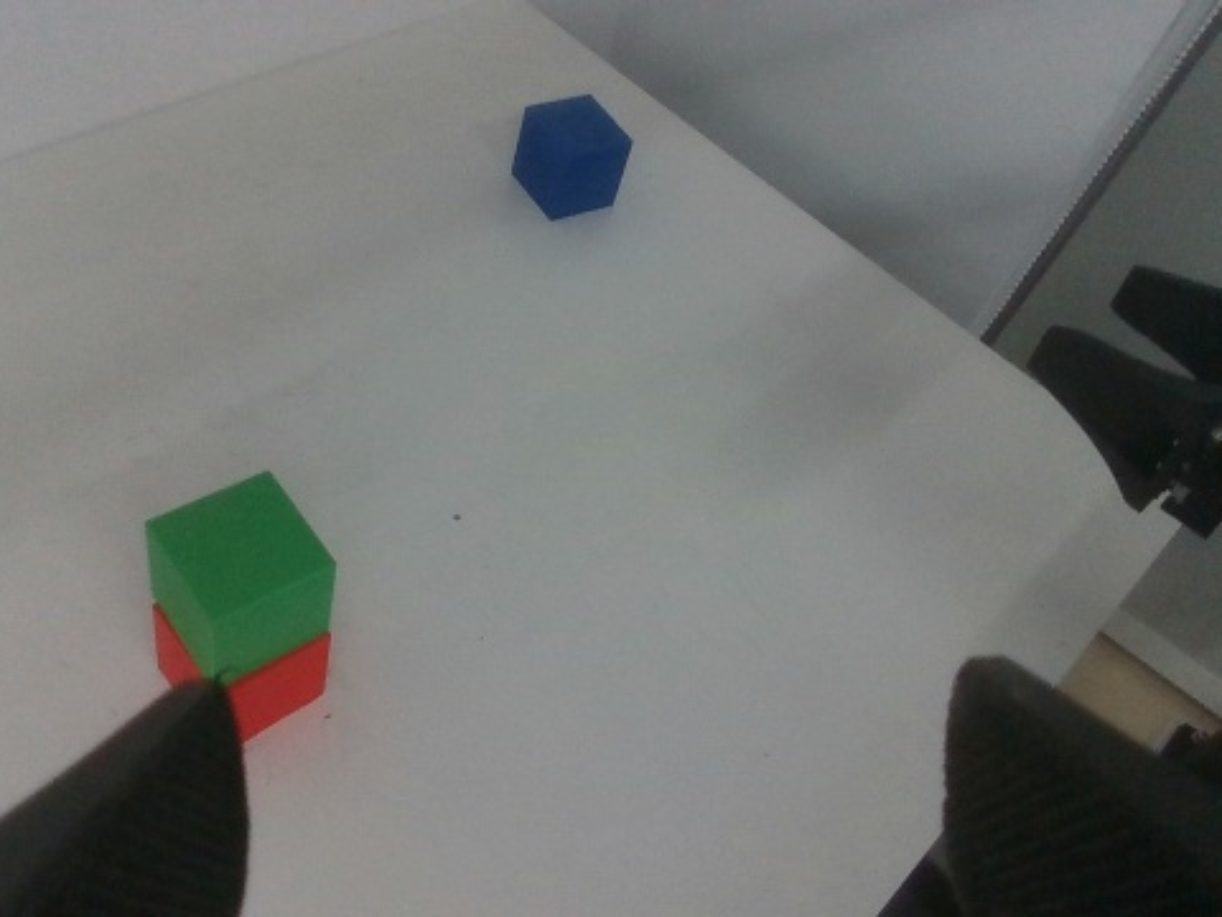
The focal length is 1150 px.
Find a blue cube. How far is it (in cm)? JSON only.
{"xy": [574, 143], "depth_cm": 69.9}
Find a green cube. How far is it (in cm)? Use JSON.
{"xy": [240, 564], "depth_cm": 41.1}
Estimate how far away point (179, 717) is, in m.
0.104
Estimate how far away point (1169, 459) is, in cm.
40.7
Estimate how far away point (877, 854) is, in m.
0.500
